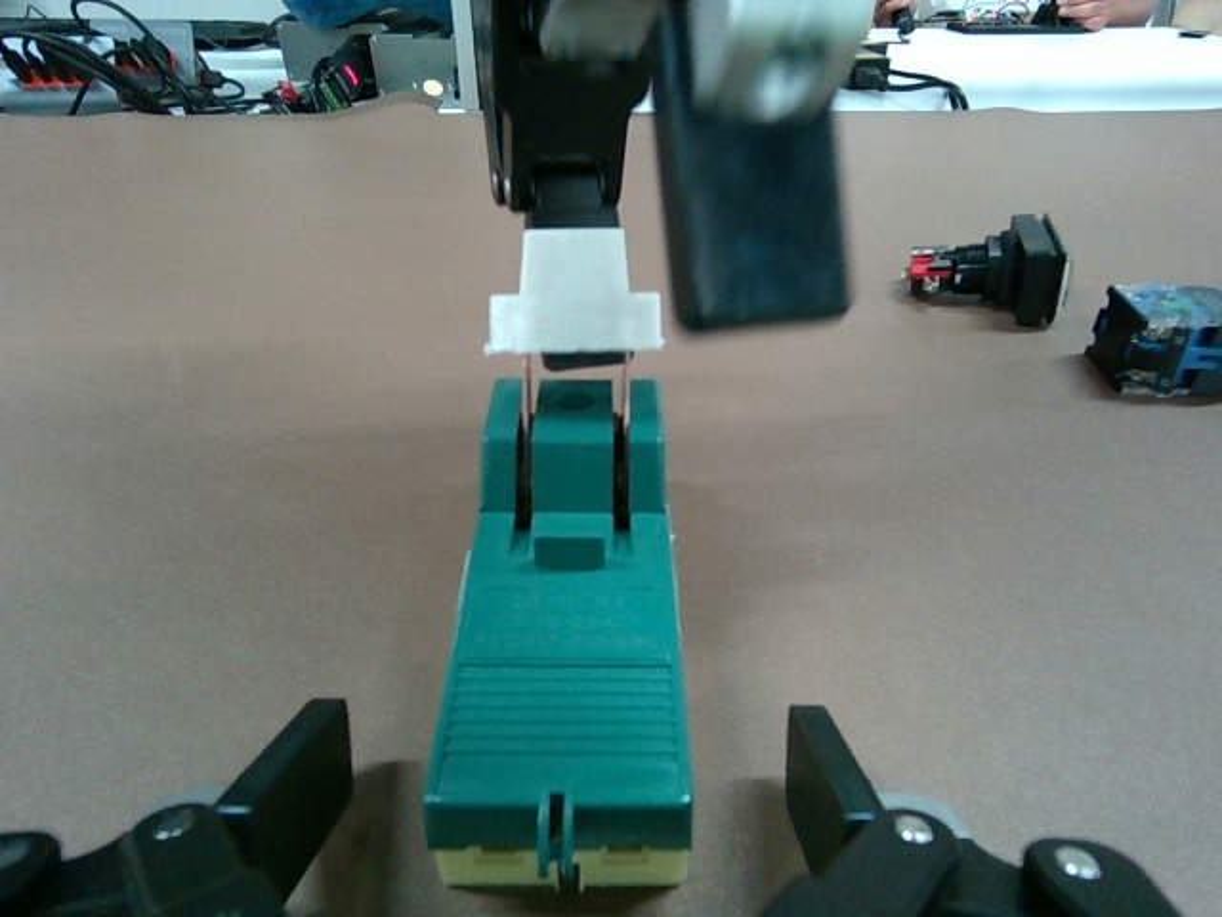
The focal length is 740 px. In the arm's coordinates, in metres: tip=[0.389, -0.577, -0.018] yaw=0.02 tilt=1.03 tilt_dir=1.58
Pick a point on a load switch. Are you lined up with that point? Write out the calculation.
Load switch: pixel (566, 650)
Going straight down, the gripper lands at: (570, 746)
Error right in the image ≈ 0.000 m
Error up in the image ≈ -0.005 m, ignoring height (the point only appears above the landing spot because of the viewpoint)
Image right, in the arm's axes = (cos(yaw), sin(yaw)) = (cos(0.02), sin(0.02)) = (1.000, 0.020)
Image up, in the arm's axes = (-sin(yaw), cos(yaw)) = (-0.020, 1.000)
Move = error right × image right + error up × image up = 0.000 × (1.000, 0.020) + (-0.005) × (-0.020, 1.000) = (0.000, -0.005) m
Goal = tip + move = (0.389, -0.577) + (0.000, -0.005) = (0.389, -0.582) m
Length of the move = √(0.000² + (-0.005)²) = 0.005 m
Lined up (within 0.02 m)? 0.005 < 0.02, so yes
